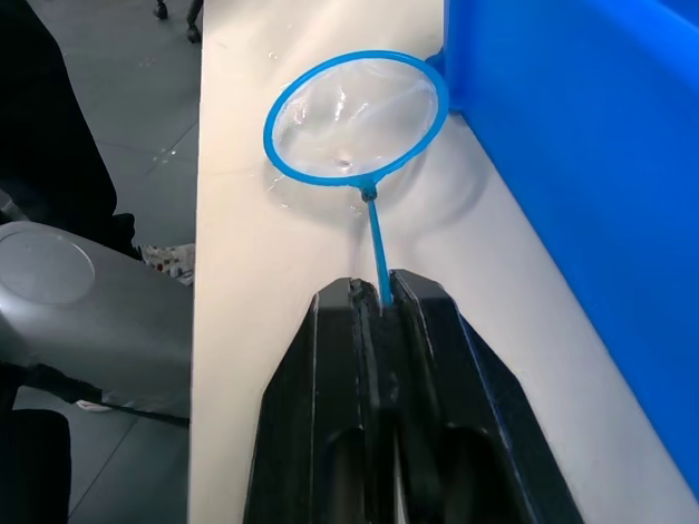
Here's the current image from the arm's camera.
Operator: Find the real distance, not the image one, between the surface at (640, 410) and the surface at (242, 339). [cm] Just the number.
Robot: 12.0
Operator: Estimate how far the surface at (233, 321) lies from the surface at (371, 87) in the physical scene. [cm] Just the number.
Robot: 10.8
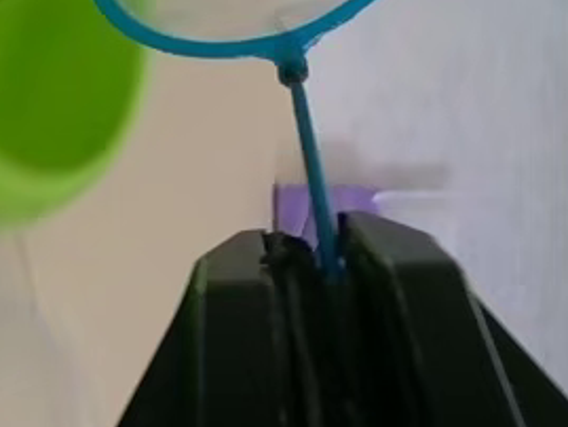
Operator: Find the real distance, not the image one, between the surface at (417, 398) and the surface at (552, 206). [cm] Just the number.
Robot: 69.9
Operator: Estimate how far the surface at (311, 282) lies from the surface at (488, 39) in the physical scene. [cm] Just the number.
Robot: 66.3
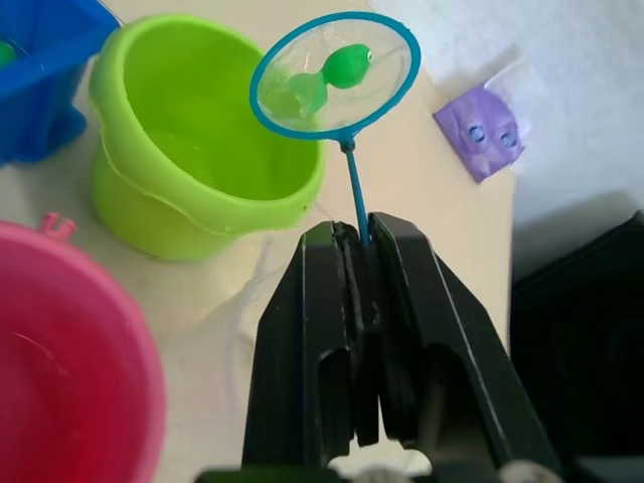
Operator: Find the real distance, not the image one, between the surface at (37, 46) and the surface at (214, 288). [cm] Just the number.
Robot: 17.2
Operator: Estimate how far the surface at (319, 262) lies from the surface at (556, 164) in the physical scene. [cm] Just the number.
Robot: 78.2
